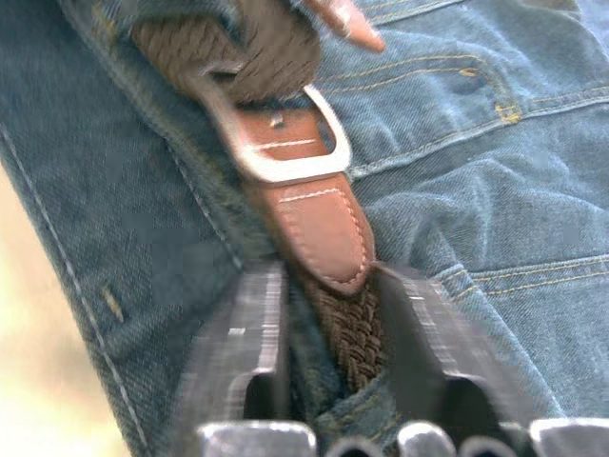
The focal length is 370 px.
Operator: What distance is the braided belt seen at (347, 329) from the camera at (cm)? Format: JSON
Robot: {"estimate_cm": 9.2}
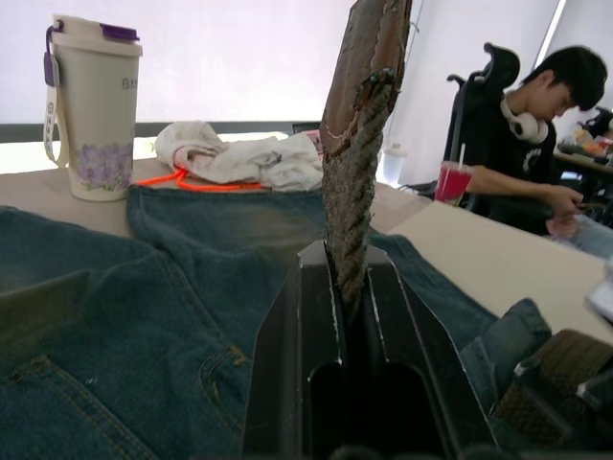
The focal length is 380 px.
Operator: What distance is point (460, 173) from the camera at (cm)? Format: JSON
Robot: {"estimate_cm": 94.3}
